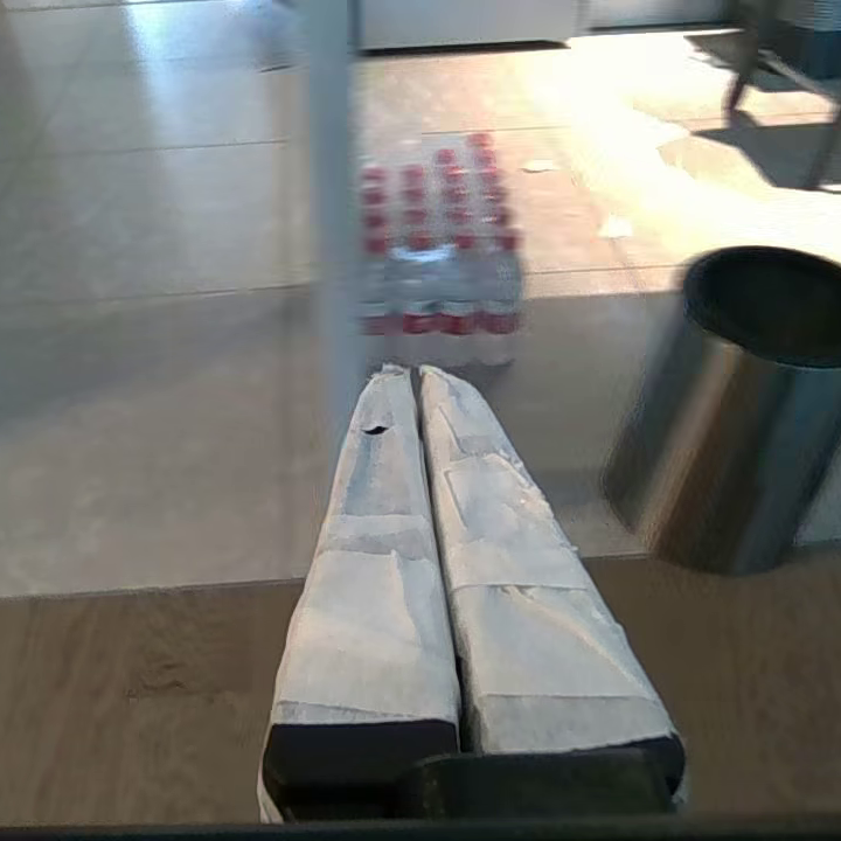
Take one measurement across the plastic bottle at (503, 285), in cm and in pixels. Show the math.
True size ≈ 21.0 cm
Opposite edges: (494, 365), (510, 229)
Apparent size = sqrt((510 - 494)^2 + (365 - 229)^2) = 137 px
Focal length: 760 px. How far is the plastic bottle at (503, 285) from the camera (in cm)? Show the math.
Depth = focal length * true size / apparent size = 760 * 21.0 / 137 = 116.5 cm
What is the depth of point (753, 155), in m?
1.688
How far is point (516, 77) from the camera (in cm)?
205.7
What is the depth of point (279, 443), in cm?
108.7
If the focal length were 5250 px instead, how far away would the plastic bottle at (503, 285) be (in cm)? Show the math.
Depth = focal length * true size / apparent size = 5250 * 21.0 / 137 = 804.7 cm
